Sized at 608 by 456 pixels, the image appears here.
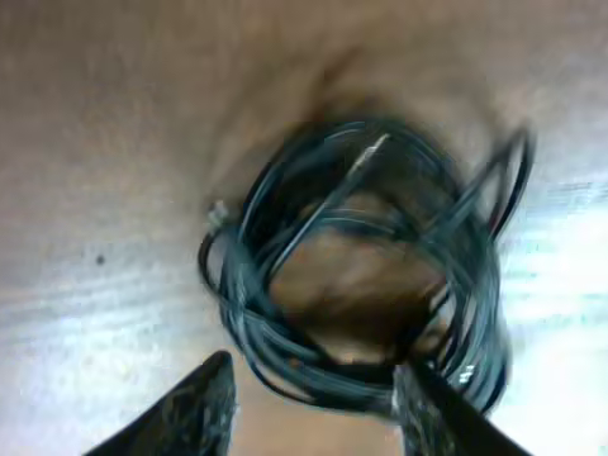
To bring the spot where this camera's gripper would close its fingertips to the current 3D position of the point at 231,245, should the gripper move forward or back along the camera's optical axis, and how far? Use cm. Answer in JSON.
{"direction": "forward", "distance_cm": 6.4}

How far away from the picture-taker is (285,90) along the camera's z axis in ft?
0.439

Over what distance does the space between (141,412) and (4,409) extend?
71mm

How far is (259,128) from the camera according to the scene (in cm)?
14.0

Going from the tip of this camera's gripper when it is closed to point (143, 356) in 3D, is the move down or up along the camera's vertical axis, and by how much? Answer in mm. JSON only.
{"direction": "down", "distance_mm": 25}

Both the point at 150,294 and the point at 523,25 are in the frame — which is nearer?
the point at 523,25

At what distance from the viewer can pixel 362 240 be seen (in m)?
0.154

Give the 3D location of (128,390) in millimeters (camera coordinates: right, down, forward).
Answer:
(-84, 78, 200)

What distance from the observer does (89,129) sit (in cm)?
14.6

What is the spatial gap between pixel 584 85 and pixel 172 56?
131mm

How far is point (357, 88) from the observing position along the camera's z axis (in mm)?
131

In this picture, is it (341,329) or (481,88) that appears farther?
(341,329)

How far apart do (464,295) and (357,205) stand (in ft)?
0.189

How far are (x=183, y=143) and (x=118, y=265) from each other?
6.0cm

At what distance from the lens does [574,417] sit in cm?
18.5

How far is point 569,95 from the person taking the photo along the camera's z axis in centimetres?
12.6

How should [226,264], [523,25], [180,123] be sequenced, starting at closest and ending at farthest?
[523,25], [180,123], [226,264]

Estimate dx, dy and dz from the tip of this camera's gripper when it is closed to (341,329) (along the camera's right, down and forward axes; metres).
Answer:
(0.012, 0.009, 0.078)

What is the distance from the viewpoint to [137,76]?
13.6cm

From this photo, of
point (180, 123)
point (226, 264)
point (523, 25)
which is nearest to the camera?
point (523, 25)

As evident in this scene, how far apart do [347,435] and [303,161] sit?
140 millimetres

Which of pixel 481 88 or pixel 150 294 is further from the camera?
pixel 150 294

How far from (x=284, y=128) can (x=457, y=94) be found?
0.057 metres

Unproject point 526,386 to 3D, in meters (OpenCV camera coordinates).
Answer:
(0.100, 0.072, 0.179)

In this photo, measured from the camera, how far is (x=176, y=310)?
0.580 feet

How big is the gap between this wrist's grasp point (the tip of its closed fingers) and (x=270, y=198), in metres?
0.073

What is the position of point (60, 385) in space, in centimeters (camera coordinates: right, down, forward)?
(-11.7, 7.6, 20.3)
